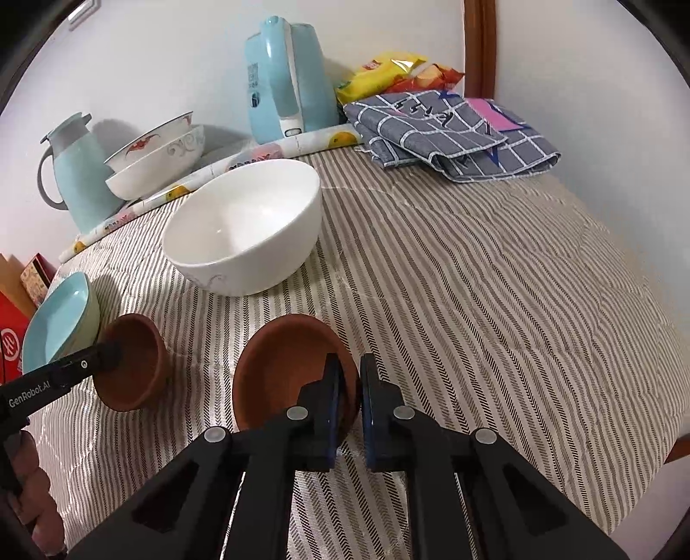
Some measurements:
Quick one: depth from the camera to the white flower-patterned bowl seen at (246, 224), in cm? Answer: 21.2 centimeters
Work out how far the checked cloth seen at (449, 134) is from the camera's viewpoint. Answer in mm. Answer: 256 millimeters
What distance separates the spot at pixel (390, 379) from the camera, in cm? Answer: 14.4 centimeters
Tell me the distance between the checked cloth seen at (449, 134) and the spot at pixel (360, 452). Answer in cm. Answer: 32.3 centimeters
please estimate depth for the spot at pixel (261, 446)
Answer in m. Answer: 0.062 meters
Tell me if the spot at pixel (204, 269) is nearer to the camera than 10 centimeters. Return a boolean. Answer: false
